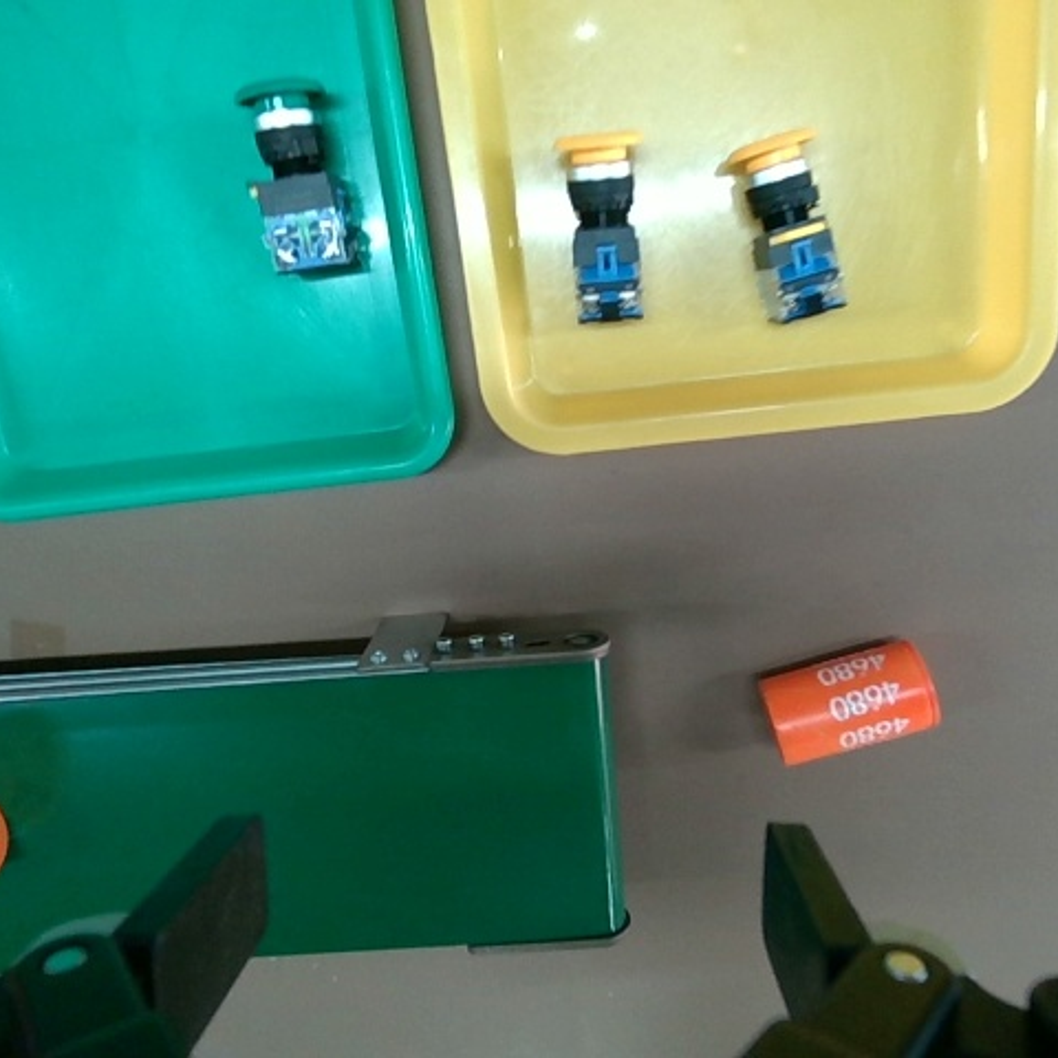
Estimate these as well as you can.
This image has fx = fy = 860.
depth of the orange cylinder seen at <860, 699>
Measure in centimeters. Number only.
42.0
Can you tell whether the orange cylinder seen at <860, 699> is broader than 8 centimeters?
Nope
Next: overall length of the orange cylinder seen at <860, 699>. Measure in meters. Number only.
0.080
